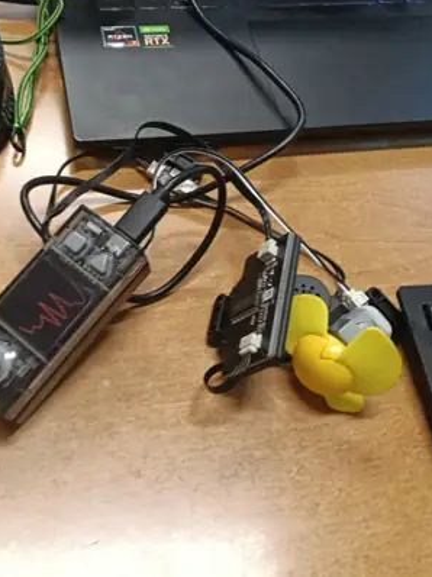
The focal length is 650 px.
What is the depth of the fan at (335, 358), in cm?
27.1
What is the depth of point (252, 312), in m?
0.28
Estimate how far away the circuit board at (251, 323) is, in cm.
28.9
